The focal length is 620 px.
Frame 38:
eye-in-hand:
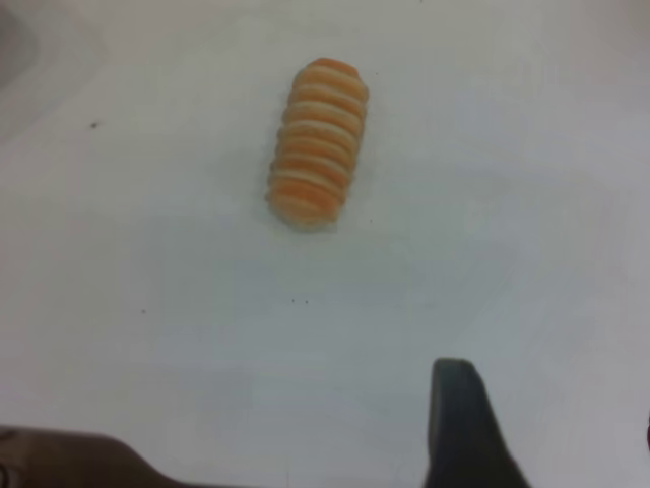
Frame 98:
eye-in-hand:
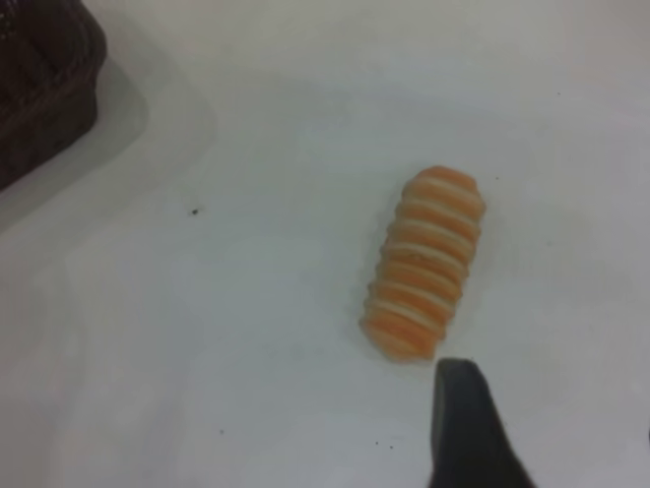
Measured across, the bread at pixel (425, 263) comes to 2.4 in.
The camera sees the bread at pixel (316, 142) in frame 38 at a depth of 17.9 in.
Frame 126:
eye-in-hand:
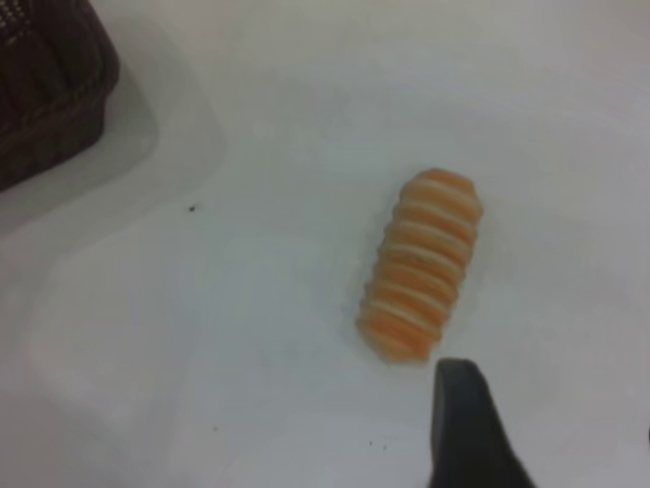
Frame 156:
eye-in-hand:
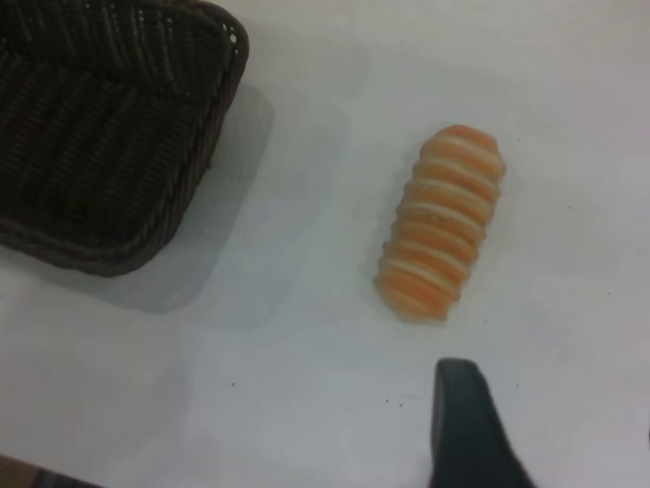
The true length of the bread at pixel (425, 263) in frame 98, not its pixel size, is 5.8 in.
